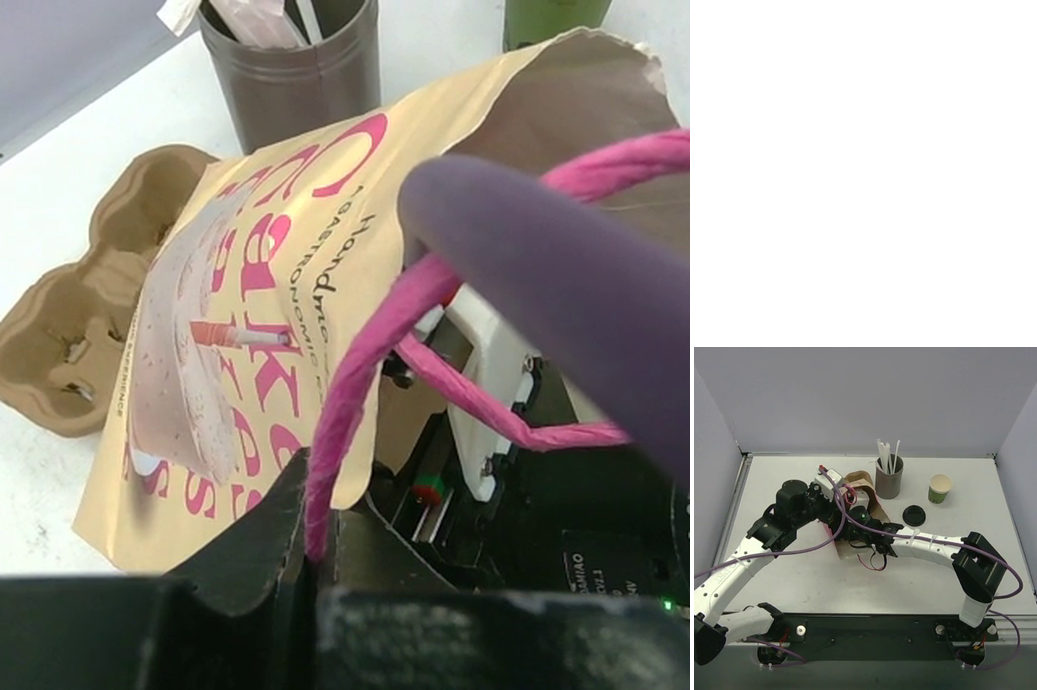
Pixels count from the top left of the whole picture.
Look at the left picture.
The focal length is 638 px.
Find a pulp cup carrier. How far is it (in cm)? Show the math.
Location: (79, 323)
Opposite edges: (29, 417), (139, 155)
Size in pixels = sqrt((139 - 29)**2 + (417 - 155)**2) = 284 px
Real size ~ 19.6 cm
Distance from the camera = focal length * real size / size in pixels = 638 * 19.6 / 284 = 44.0 cm
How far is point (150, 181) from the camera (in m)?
0.448
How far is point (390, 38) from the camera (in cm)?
53.5
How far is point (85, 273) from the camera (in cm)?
42.5
